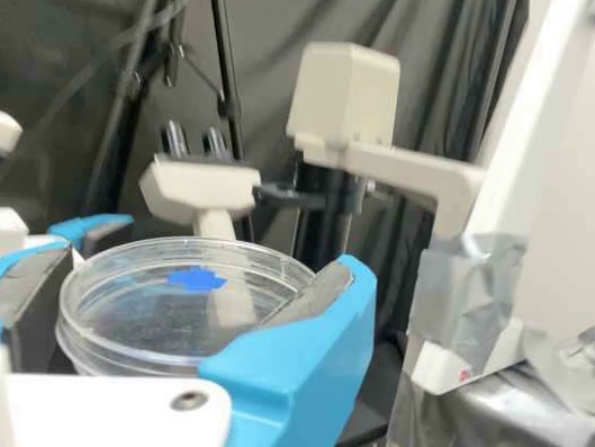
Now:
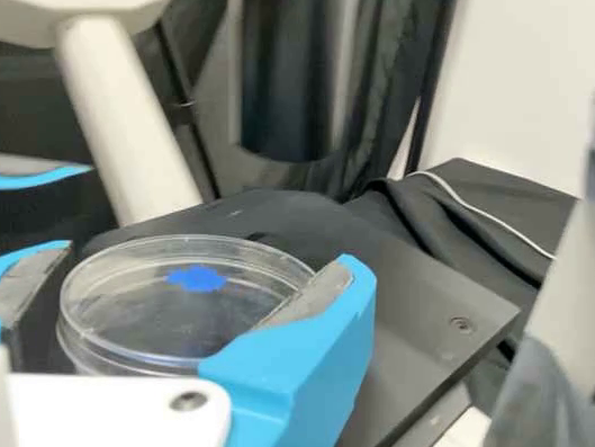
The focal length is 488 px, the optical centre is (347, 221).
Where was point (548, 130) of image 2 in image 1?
[537, 305]
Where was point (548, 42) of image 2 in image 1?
[532, 236]
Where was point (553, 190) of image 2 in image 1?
hidden
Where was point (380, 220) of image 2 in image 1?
[389, 365]
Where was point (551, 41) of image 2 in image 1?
[535, 236]
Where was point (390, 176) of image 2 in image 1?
[407, 335]
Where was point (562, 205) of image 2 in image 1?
hidden
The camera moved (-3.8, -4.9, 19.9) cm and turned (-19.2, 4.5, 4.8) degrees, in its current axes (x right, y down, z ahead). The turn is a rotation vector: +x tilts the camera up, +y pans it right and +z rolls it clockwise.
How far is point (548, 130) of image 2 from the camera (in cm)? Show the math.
Match in image 1: (537, 305)
Lens distortion: small
With the camera's turn undone = (537, 305) rotated by (19.2, -4.5, -4.8) degrees = (494, 126)
Parallax in x = 494 - 548 = -54 px
Pixels from centre = 494 - 347 = 147 px
Depth = (focal length · move right - pixels from centre · move ahead) / parallax = (488 · (-3.8) - 147 · 19.9) / (-54) = (-1854.4 - 2925.3) / (-54) = -4779.7 / (-54) = 88.5 cm
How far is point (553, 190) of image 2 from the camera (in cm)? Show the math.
Match in image 1: hidden, so can't triangulate
Depth by eye ≈ 90.3 cm
